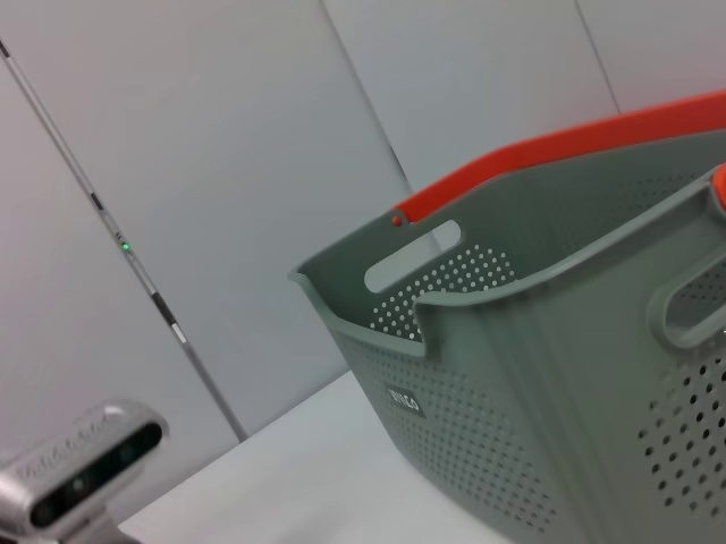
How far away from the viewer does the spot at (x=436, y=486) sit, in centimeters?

56.3 centimeters.

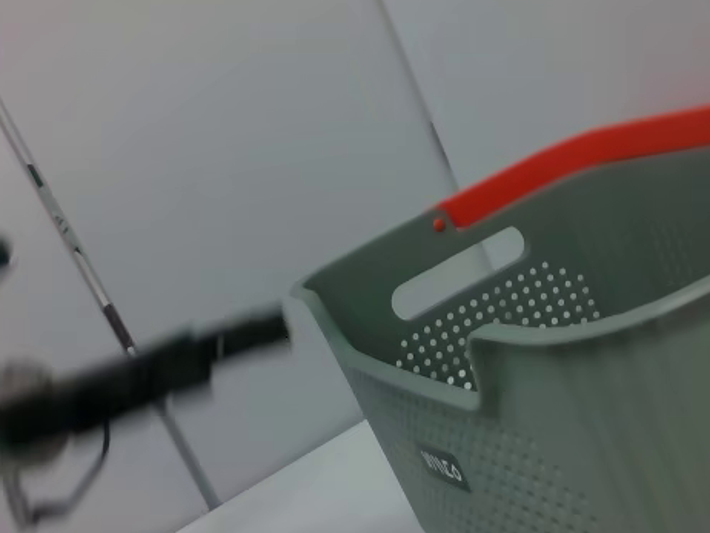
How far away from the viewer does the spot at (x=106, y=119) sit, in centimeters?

83.0 centimeters.

